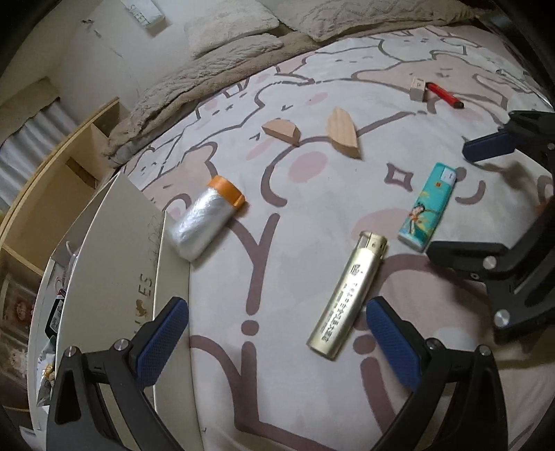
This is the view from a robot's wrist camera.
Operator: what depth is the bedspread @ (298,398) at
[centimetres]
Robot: Depth: 10.2 cm.
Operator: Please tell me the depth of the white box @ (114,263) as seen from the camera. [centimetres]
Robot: About 12.6 cm.
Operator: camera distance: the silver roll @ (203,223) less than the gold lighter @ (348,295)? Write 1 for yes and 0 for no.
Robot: 0
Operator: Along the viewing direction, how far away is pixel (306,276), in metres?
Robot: Roughly 0.147 m from the viewpoint.
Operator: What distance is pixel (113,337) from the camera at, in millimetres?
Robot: Looks like 98 mm.
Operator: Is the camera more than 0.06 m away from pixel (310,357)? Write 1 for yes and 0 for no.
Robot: 1
